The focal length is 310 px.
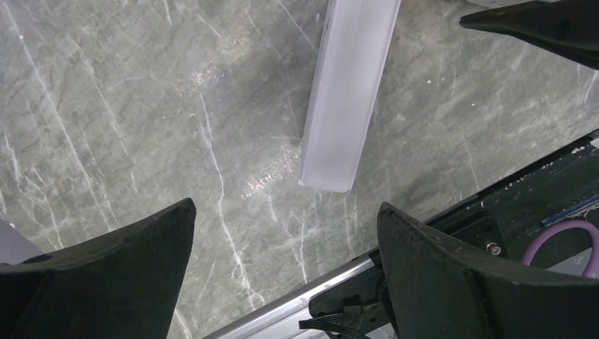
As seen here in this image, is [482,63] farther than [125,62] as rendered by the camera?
Yes

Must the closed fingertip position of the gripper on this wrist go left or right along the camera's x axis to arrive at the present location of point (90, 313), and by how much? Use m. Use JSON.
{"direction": "left", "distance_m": 0.045}

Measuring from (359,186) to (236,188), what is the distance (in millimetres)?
106

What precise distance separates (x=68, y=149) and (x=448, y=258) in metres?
0.269

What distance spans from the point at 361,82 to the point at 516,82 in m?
0.170

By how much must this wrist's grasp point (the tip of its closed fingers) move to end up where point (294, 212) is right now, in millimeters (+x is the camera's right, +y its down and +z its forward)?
(2, 20, 123)

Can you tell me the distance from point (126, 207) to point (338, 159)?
0.193 metres

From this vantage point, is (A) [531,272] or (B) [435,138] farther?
(B) [435,138]

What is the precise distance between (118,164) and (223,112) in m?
0.096

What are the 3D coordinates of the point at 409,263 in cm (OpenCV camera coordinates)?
(3.8, 3.2, 10.4)

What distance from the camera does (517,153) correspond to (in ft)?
0.877

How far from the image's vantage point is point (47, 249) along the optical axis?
0.266 metres

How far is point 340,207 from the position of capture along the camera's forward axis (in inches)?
10.79

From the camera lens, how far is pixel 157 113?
0.750ft

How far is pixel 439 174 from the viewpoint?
269mm

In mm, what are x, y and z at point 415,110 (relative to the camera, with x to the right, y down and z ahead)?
(94, -49, 244)

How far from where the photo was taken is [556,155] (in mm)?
271

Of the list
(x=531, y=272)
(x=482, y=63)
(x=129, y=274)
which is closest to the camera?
(x=531, y=272)

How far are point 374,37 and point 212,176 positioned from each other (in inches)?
6.57

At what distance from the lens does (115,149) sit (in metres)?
0.237

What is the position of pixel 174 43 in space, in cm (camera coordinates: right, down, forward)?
(-8.6, -8.9, 21.1)

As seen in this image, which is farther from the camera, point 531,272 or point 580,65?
point 580,65

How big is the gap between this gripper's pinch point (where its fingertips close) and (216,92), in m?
0.121

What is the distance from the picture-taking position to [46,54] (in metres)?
0.207

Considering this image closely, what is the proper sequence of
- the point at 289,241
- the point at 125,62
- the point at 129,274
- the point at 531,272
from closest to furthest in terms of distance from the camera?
the point at 531,272, the point at 129,274, the point at 125,62, the point at 289,241

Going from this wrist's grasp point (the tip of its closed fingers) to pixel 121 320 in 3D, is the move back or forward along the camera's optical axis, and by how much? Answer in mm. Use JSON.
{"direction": "back", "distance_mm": 62}

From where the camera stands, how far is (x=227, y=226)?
10.69 inches
